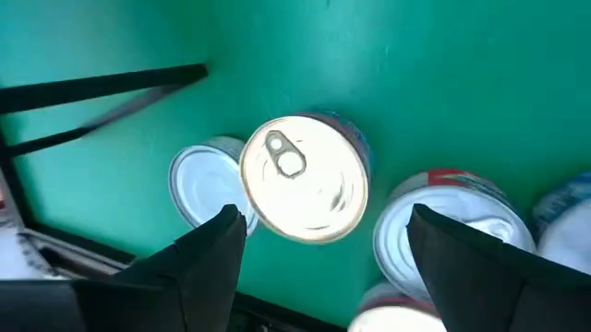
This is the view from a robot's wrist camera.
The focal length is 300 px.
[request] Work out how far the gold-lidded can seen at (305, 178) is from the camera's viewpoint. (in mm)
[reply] 194 millimetres.
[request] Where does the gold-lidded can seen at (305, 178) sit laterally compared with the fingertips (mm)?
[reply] 6 millimetres to the left.
